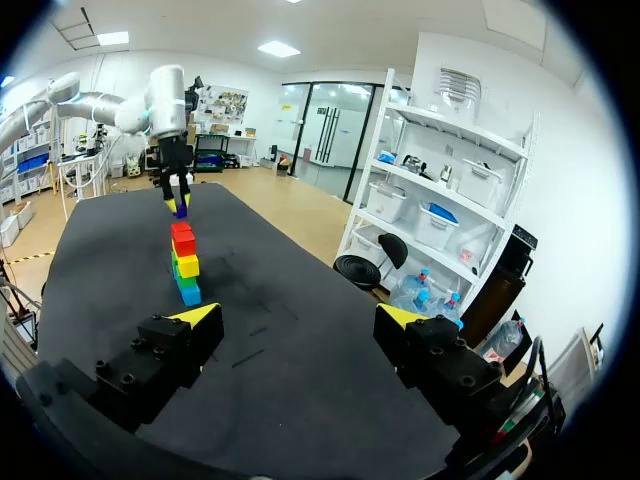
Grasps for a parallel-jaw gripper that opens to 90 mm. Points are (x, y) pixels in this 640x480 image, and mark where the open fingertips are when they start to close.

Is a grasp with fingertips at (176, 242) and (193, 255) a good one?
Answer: No

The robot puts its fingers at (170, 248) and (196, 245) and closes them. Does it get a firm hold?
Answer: Yes

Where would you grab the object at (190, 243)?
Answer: [[169, 252], [198, 246]]

